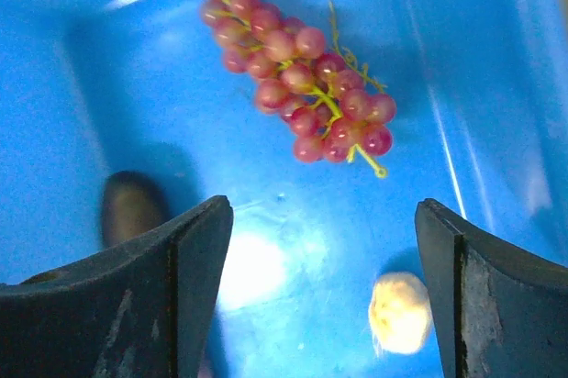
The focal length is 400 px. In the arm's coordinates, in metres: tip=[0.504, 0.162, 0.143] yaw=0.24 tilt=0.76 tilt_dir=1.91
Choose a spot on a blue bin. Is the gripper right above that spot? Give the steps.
Blue bin: pixel (92, 93)
Spot straight below the gripper: (348, 161)
Error right in the image ~ -0.183 m
Error up in the image ~ 0.047 m
Image right, in the arm's axes = (cos(yaw), sin(yaw)) = (cos(0.24), sin(0.24)) = (0.971, 0.238)
Image up, in the arm's axes = (-sin(yaw), cos(yaw)) = (-0.238, 0.971)
Move = error right * image right + error up * image up = -0.183 * (0.971, 0.238) + 0.047 * (-0.238, 0.971) = (-0.189, 0.002) m
Goal = tip + move = (0.504, 0.162) + (-0.189, 0.002) = (0.315, 0.164) m
Length of the move = sqrt((-0.189)**2 + 0.002**2) = 0.189 m
Lined up (within 0.02 m)? 0.189 >= 0.02, so no
